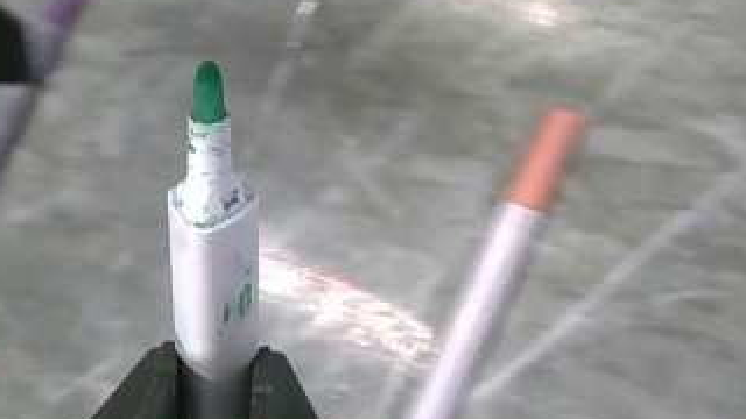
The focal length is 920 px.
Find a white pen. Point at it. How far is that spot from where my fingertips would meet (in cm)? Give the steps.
Where the fingertips would meet: pixel (215, 374), depth ≈ 14.9 cm
White pen: pixel (213, 206), depth ≈ 11.9 cm
Ahead = object depth − fingertip depth = 11.9 − 14.9 = -3.0 cm
Right of the fingertips ≈ 0.1 cm
Down from the fingertips ≈ -2.6 cm
Distance = √(ahead² + right² + down²) = √((-3.0)² + 0.1² + (-2.6)²) = 4.0 cm
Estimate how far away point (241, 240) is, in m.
0.123
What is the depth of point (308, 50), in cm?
30.7
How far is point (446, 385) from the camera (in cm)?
28.7
